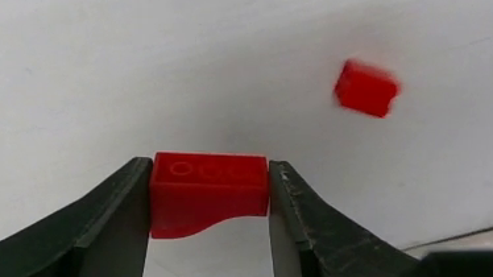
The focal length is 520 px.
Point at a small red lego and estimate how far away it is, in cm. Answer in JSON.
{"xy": [208, 190], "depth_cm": 13.8}
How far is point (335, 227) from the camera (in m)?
0.093
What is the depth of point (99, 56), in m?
0.214
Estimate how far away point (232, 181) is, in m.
0.140
